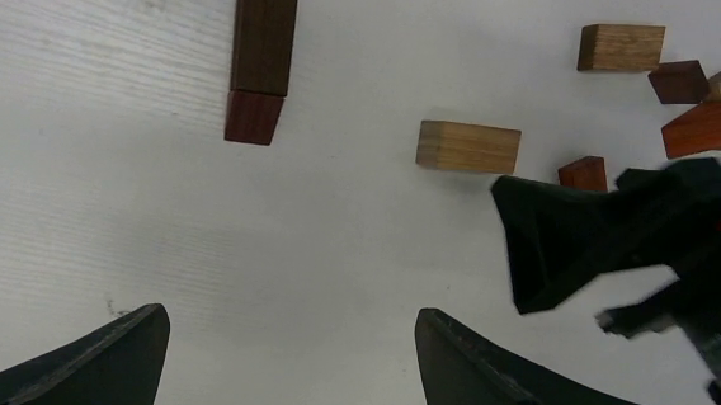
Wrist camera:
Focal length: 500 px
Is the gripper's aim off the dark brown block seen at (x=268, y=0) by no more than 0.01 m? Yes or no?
no
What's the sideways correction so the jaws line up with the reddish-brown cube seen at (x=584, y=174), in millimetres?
right by 208
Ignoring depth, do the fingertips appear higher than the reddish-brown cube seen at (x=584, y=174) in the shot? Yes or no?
no
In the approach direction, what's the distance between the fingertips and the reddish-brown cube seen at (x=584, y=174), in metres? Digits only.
0.200
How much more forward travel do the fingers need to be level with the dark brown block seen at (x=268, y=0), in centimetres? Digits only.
19.3
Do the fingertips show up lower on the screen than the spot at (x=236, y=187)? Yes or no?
yes
